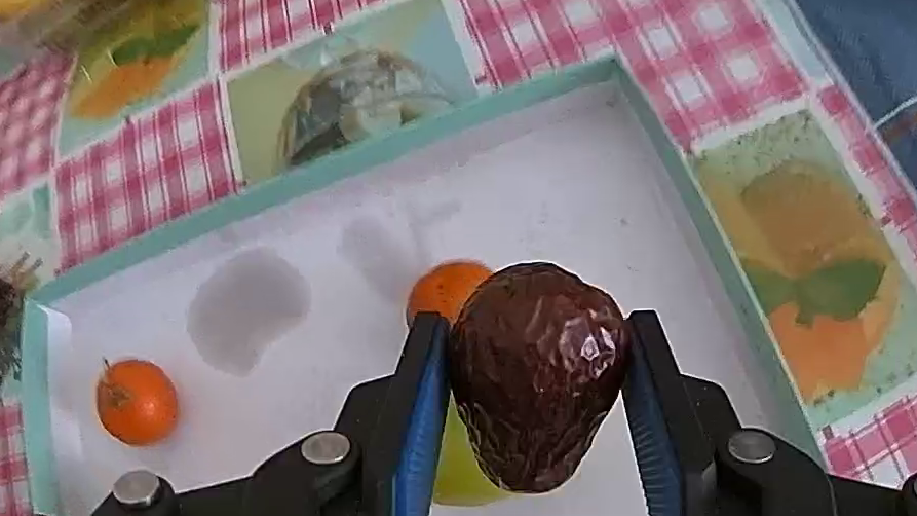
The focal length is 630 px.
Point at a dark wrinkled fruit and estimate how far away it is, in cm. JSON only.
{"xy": [540, 344], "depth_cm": 10.1}
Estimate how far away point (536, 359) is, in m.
0.100
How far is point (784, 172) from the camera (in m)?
0.230
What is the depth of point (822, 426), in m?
0.186
